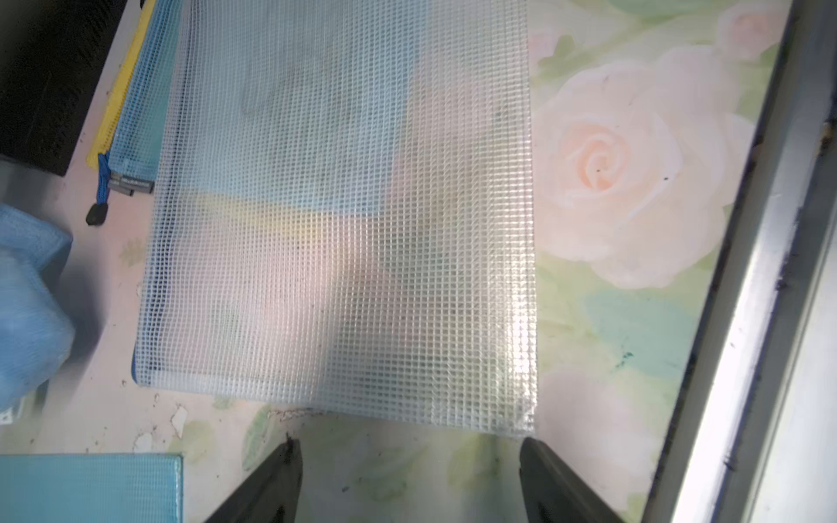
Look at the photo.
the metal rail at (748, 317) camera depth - 4in
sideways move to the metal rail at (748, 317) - 5in to the right
